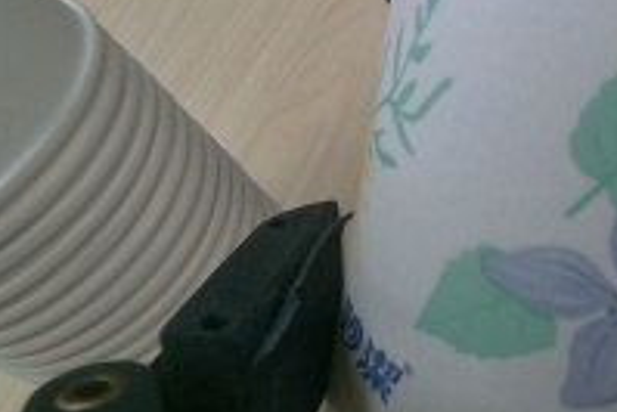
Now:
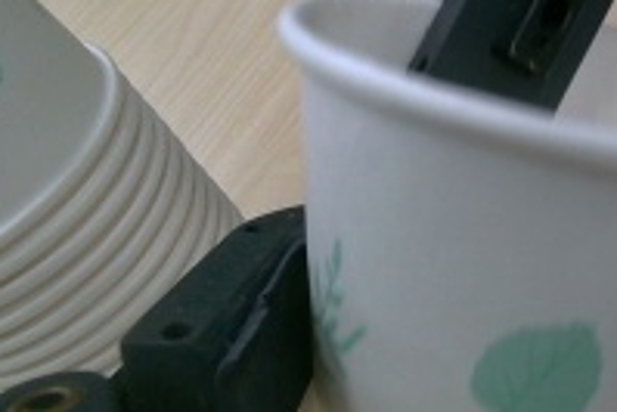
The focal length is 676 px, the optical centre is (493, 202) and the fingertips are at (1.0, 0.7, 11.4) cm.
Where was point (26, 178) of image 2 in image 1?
[10, 134]
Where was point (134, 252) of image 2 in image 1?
[133, 208]
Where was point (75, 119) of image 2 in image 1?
[55, 72]
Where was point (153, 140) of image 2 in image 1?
[141, 91]
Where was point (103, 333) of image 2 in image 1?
[106, 297]
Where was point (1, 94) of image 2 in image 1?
out of view
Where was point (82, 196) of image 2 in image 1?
[72, 151]
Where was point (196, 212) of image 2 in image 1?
[196, 168]
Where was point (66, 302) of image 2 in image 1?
[67, 264]
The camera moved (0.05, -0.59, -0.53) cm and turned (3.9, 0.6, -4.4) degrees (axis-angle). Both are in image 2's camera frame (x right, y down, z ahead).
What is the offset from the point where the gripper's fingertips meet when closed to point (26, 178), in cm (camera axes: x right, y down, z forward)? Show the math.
Match in image 1: (10, 134)
Lens distortion: small
With the camera's turn undone = (10, 134) rotated by (-3.9, -0.6, 4.4) degrees = (7, 143)
Parallax in y = 143 - 178 = -35 px
Pixels from centre = 143 - 202 = -59 px
Depth = (focal length * move down - pixels from centre * move ahead) / parallax = (676 * (-0.59) - (-59) * (-0.53)) / (-35) = (-398.84 - 31.27) / (-35) = -430.11 / (-35) = 12.3 cm
Right of the camera = (x - centre x) * depth / focal length = (26 - 493) * 12.3 / 676 = -8.5 cm
Down from the camera = (y - centre y) * depth / focal length = (178 - 202) * 12.3 / 676 = -0.4 cm
Offset = (right, down, depth) - fingertips = (-8.5, -0.4, 12.3) - (1.0, 0.7, 11.4) = (-9.5, -1.1, 0.9) cm
Would closing now pinch that exact spot? no
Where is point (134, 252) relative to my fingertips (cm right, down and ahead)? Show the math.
Match in image 1: (133, 208)
Lens distortion: small
With the camera's turn undone = (133, 208) rotated by (-3.9, -0.6, 4.4) degrees = (122, 226)
Parallax in y = 226 - 252 = -26 px
Pixels from centre = 226 - 202 = 24 px
Depth = (focal length * move down - pixels from centre * move ahead) / parallax = (676 * (-0.59) - 24 * (-0.53)) / (-26) = (-398.84 - (-12.72)) / (-26) = -386.12 / (-26) = 14.9 cm
Right of the camera = (x - centre x) * depth / focal length = (134 - 493) * 14.9 / 676 = -7.9 cm
Down from the camera = (y - centre y) * depth / focal length = (252 - 202) * 14.9 / 676 = 1.1 cm
Offset = (right, down, depth) - fingertips = (-7.9, 1.1, 14.9) - (1.0, 0.7, 11.4) = (-8.9, 0.4, 3.5) cm
Would closing now pinch that exact spot? no
